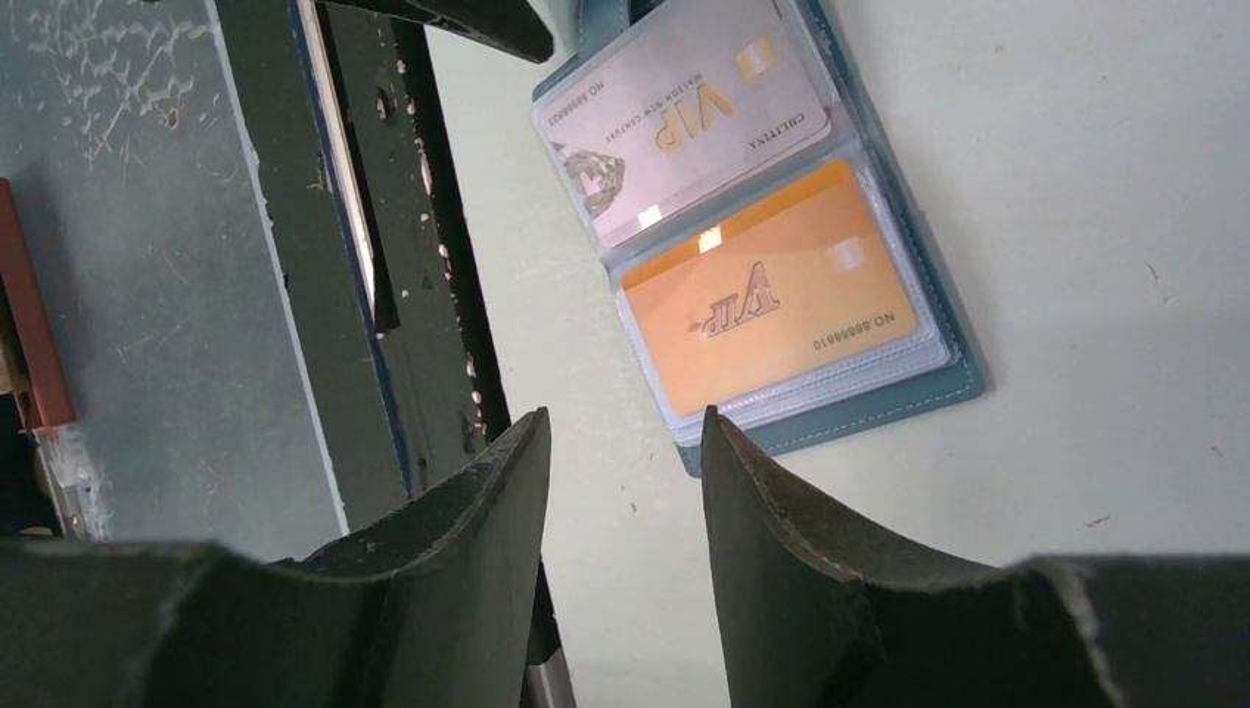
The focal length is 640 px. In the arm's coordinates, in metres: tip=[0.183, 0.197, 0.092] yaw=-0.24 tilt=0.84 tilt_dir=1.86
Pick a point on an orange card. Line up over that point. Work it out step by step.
Orange card: at (770, 298)
Spot straight below the gripper: (732, 369)
Gap right in the image ≈ 0.013 m
Gap up in the image ≈ 0.024 m
Image right, in the arm's axes = (cos(yaw), sin(yaw)) = (cos(-0.24), sin(-0.24)) = (0.971, -0.238)
Image up, in the arm's axes = (-sin(yaw), cos(yaw)) = (0.238, 0.971)
Move = gap right * image right + gap up * image up = 0.013 * (0.971, -0.238) + 0.024 * (0.238, 0.971) = (0.018, 0.020) m
Target = tip + move = (0.183, 0.197) + (0.018, 0.020) = (0.201, 0.217) m
Length of the move = sqrt(0.018^2 + 0.020^2) = 0.027 m
Lined up to begin with (within 0.02 m)? 0.027 >= 0.02, so no
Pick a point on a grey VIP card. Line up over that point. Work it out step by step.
Grey VIP card: at (687, 106)
Spot straight below the gripper: (732, 369)
Gap right in the image ≈ -0.015 m
Gap up in the image ≈ 0.084 m
Image right, in the arm's axes = (cos(yaw), sin(yaw)) = (cos(-0.24), sin(-0.24)) = (0.971, -0.238)
Image up, in the arm's axes = (-sin(yaw), cos(yaw)) = (0.238, 0.971)
Move = gap right * image right + gap up * image up = -0.015 * (0.971, -0.238) + 0.084 * (0.238, 0.971) = (0.005, 0.085) m
Target = tip + move = (0.183, 0.197) + (0.005, 0.085) = (0.188, 0.282) m
Length of the move = sqrt(0.005^2 + 0.085^2) = 0.085 m
Lined up to begin with (within 0.02 m)? 0.085 >= 0.02, so no
